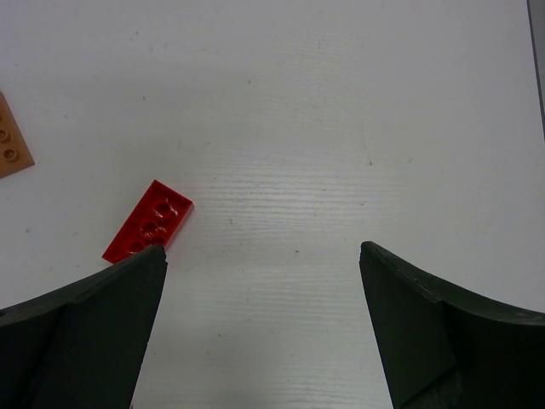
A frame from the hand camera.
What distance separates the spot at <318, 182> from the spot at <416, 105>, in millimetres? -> About 121 mm apart.
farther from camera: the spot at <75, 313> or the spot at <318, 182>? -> The spot at <318, 182> is more distant.
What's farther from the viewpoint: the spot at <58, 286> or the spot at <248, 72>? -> Probably the spot at <248, 72>.
